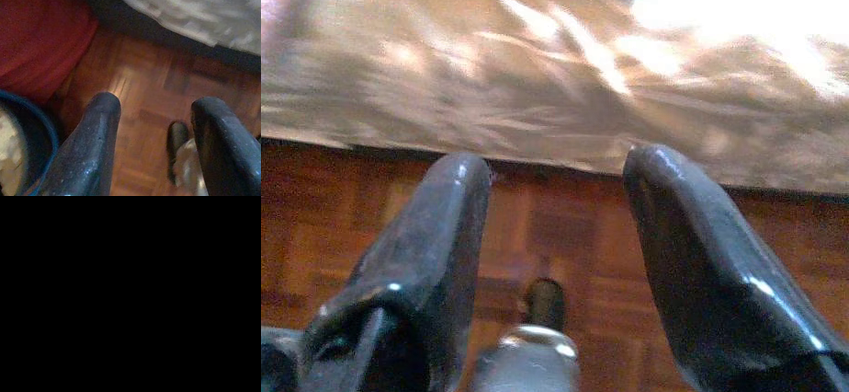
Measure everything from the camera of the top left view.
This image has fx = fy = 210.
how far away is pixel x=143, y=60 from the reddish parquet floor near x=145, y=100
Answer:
The distance is about 130 millimeters.
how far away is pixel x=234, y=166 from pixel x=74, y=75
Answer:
The distance is about 646 millimeters.
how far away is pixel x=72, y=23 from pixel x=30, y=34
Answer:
The distance is about 128 millimeters.
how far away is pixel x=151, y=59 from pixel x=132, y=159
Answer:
The distance is about 325 millimeters.
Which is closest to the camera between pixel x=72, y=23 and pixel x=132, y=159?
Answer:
Pixel x=72, y=23 is closer to the camera.
